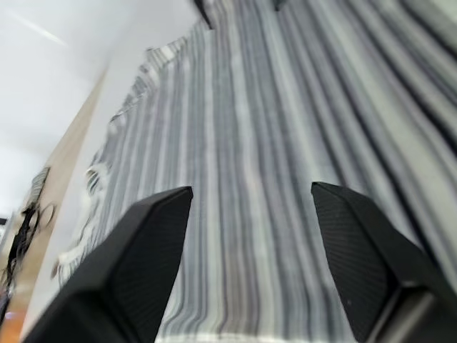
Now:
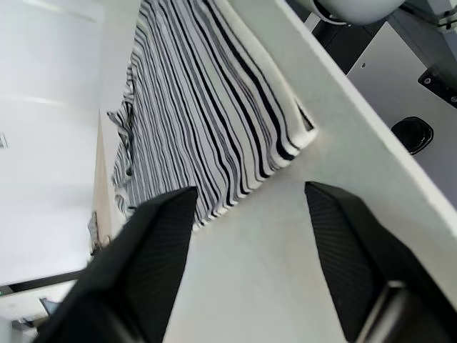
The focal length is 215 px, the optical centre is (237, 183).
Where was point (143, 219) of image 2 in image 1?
on the gripper
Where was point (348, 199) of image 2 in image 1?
on the gripper
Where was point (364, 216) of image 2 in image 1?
on the gripper
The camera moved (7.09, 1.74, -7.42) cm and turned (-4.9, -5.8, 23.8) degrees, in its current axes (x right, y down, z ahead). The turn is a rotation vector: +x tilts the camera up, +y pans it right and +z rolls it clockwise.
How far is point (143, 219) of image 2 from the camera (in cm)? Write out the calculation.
Match in image 1: it moves with the camera, so can't triangulate
Depth ~ 6.5 cm
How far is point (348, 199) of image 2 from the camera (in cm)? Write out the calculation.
Match in image 1: it moves with the camera, so can't triangulate
Depth ~ 7.3 cm
